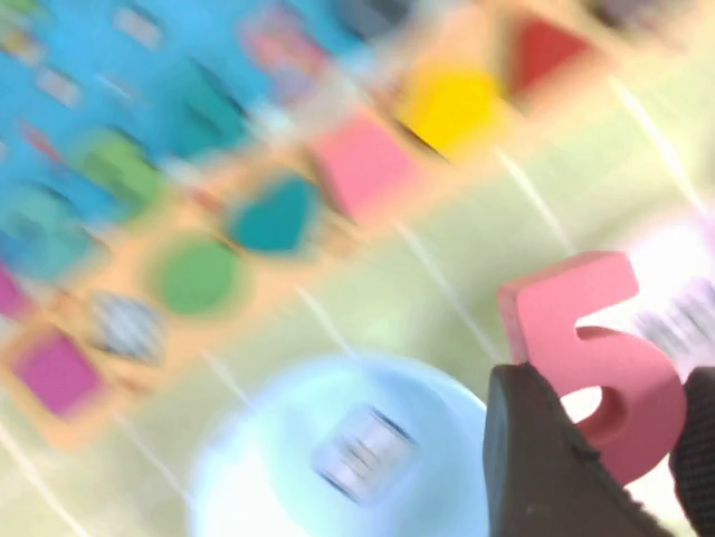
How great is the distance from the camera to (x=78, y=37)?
0.270 m

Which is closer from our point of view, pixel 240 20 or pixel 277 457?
pixel 240 20

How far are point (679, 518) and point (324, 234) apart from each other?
18.7cm

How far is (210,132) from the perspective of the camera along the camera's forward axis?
26.8cm

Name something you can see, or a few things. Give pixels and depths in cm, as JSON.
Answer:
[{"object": "light blue bowl", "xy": [348, 449], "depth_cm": 29.1}]

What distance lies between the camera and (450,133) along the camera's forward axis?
0.865ft

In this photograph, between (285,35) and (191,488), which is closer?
(285,35)

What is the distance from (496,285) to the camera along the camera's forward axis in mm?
276

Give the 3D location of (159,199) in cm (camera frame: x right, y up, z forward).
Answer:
(-8.0, 3.0, 27.3)

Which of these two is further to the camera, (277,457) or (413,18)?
(277,457)

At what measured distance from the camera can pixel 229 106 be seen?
268 mm

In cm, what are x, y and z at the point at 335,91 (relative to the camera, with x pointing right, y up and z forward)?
(-0.9, 7.2, 26.8)

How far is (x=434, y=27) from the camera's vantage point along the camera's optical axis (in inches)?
10.35

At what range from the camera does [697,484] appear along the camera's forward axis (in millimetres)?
111

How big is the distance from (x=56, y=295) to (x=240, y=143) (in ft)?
0.335

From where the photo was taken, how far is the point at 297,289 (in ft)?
0.925

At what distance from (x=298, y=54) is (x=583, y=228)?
0.431ft

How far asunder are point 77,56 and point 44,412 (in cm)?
14.9
